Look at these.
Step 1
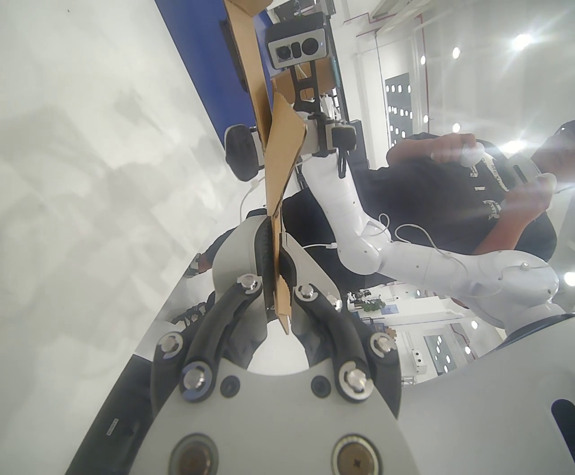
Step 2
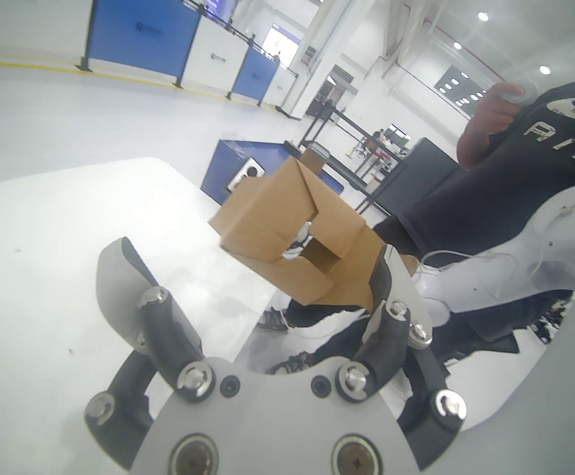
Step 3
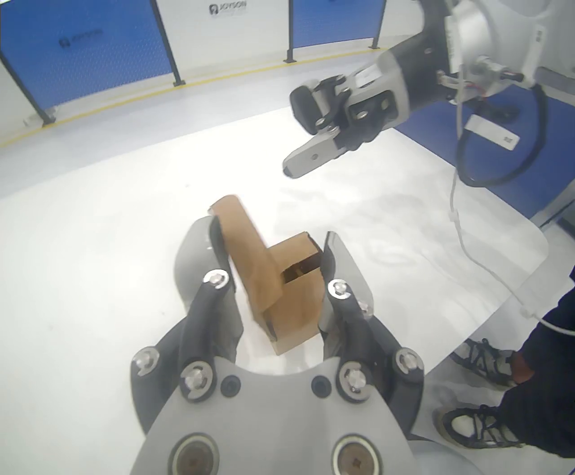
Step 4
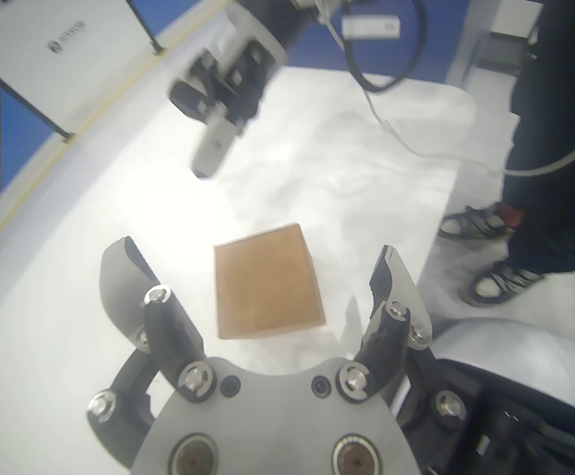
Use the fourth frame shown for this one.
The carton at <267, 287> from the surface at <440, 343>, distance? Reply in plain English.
Around 55.5 cm.
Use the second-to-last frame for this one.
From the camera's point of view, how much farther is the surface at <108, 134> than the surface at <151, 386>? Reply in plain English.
181.7 cm farther.
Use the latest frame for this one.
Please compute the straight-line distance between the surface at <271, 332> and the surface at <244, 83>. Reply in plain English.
My estimate is 17.7 cm.
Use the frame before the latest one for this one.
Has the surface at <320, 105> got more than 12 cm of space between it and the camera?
Yes
